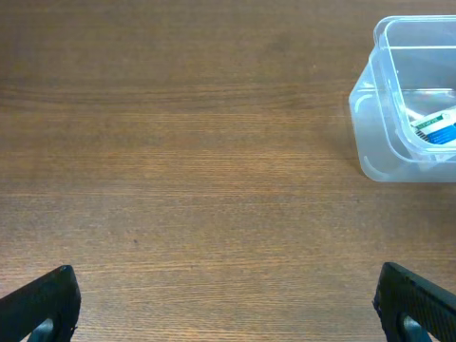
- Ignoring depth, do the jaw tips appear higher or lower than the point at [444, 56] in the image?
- lower
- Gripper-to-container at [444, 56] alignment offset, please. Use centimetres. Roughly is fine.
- 22 centimeters to the right and 4 centimeters up
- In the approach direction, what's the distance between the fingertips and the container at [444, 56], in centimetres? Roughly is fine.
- 26 centimeters
